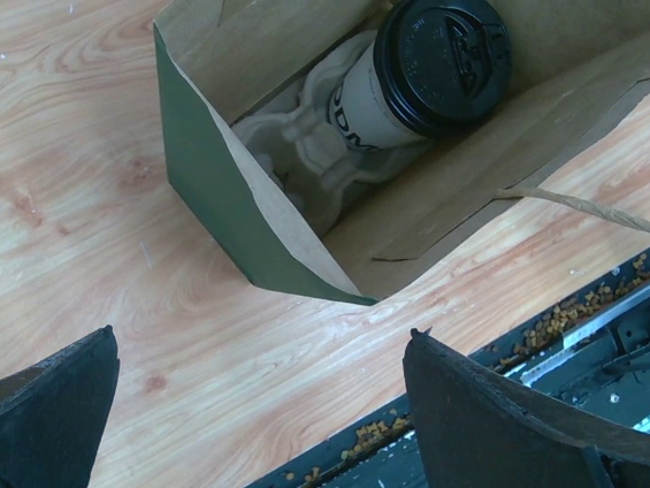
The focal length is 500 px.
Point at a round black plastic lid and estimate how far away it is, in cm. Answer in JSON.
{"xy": [444, 40], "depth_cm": 29.5}
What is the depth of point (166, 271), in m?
0.41
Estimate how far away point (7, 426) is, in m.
0.08
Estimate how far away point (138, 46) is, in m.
0.40
